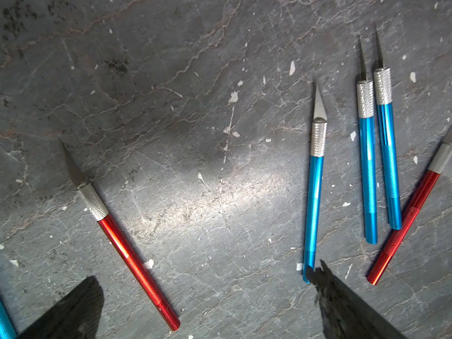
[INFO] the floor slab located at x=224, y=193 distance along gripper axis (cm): 5.9
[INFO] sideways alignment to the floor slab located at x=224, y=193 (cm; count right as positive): 0.9
